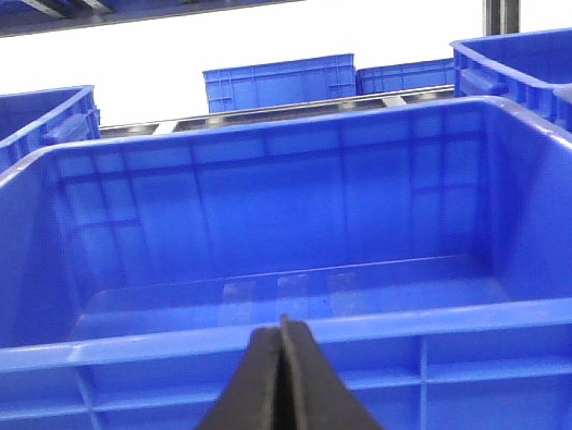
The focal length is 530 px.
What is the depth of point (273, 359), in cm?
9.6
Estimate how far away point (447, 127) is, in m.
0.491
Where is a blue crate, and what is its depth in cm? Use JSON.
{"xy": [325, 77], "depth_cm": 155.3}
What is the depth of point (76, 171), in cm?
51.1
